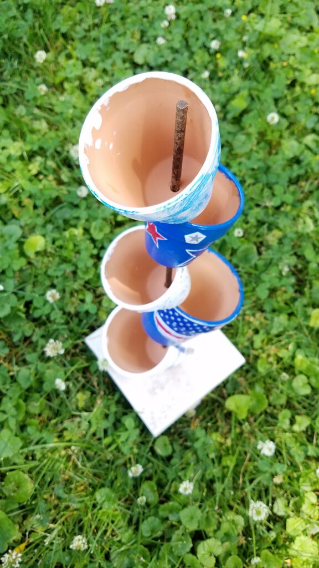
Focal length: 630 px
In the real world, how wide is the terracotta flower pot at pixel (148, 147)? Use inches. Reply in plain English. I'd put it at 2.9 inches.
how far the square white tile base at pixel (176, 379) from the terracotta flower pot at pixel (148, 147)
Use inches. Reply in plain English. That's roughly 10.6 inches.
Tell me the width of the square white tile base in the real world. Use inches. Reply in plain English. Maybe 4.4 inches.
